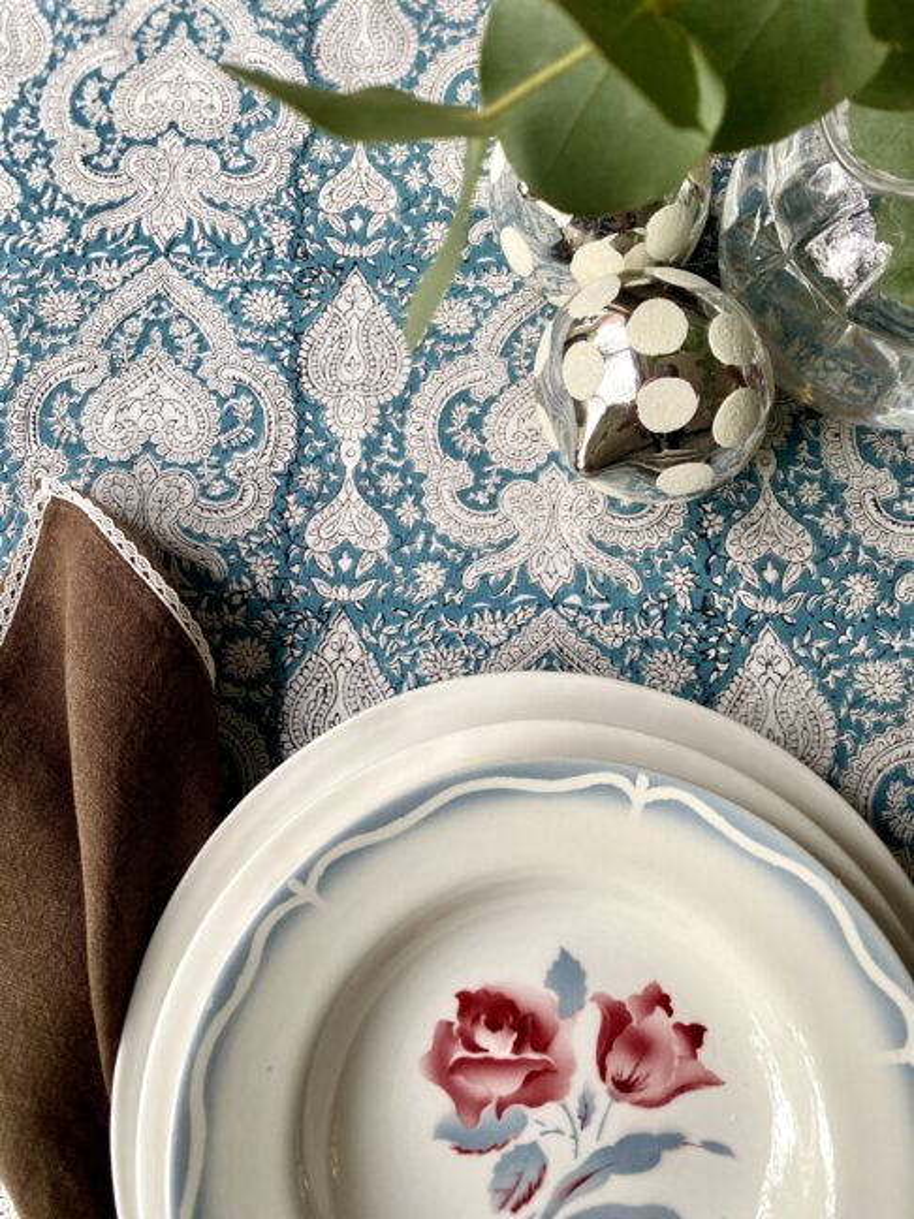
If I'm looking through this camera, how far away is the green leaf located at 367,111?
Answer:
19.0 inches
